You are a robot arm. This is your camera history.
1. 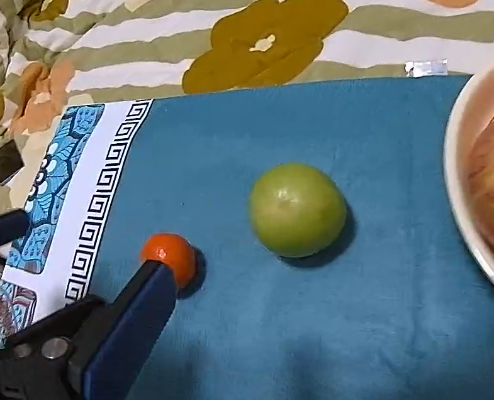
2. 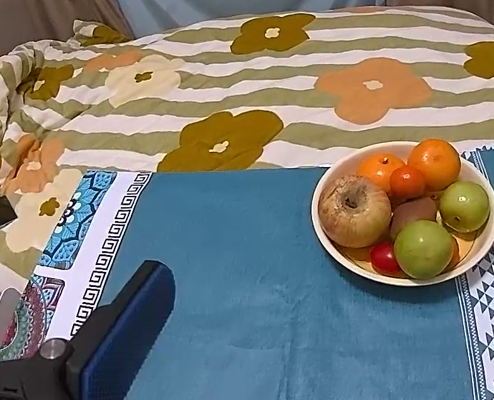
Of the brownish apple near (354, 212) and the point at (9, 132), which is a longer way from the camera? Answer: point at (9, 132)
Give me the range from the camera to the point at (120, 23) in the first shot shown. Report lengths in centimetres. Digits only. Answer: 83.8
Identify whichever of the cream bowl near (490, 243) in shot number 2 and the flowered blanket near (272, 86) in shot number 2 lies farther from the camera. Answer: flowered blanket
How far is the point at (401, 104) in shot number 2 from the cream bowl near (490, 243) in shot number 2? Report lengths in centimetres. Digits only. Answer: 59.8
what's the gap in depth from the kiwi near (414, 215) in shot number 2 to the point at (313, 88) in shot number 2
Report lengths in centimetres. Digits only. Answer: 59.0
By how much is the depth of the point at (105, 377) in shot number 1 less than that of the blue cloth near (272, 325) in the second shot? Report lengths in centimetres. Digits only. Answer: 28.5
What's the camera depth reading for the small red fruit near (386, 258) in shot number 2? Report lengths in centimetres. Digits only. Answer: 34.7
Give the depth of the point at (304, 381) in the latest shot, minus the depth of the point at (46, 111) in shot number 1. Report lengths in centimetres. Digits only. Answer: -49.2
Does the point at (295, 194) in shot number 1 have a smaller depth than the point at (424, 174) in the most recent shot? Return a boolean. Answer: True
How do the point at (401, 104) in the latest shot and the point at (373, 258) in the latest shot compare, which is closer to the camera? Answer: point at (373, 258) in the latest shot
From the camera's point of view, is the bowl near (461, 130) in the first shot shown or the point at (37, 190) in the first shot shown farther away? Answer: point at (37, 190) in the first shot shown
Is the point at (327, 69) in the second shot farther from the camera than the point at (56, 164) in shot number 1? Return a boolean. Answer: True
